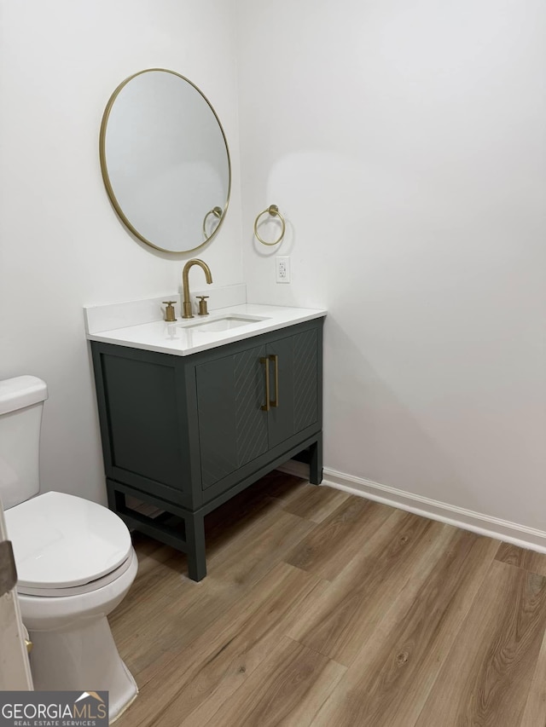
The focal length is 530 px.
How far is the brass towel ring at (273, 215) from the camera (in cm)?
237.3
